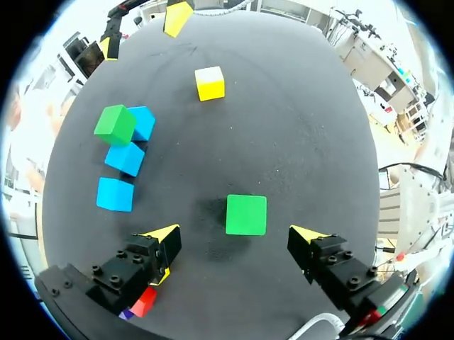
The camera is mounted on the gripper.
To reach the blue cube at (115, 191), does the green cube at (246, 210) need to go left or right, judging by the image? left
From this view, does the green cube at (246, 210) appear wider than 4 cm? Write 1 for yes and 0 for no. 0
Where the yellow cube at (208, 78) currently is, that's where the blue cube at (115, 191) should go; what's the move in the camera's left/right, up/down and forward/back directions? 8.3 cm to the right, 12.3 cm up and 3.2 cm forward
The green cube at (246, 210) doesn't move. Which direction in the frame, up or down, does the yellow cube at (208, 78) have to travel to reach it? down
